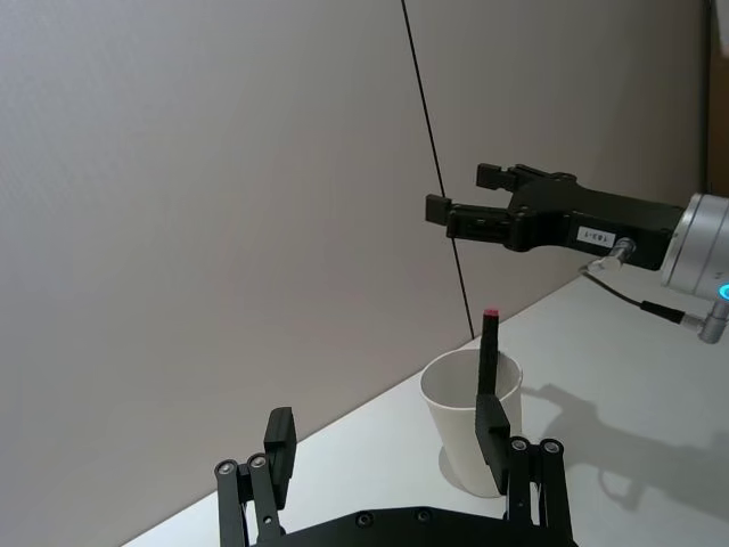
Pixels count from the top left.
Need depth of the surface at (629, 90) from the camera.
It's roughly 28.0 inches from the lens.
the surface at (476, 226) or the surface at (6, 204) nearer to camera
The nearer one is the surface at (476, 226).
Say the depth of the surface at (212, 478).
Close to 19.0 inches.
Camera-wise, the surface at (574, 156) or the surface at (409, 68), which is closer?
It looks like the surface at (409, 68) is nearer.
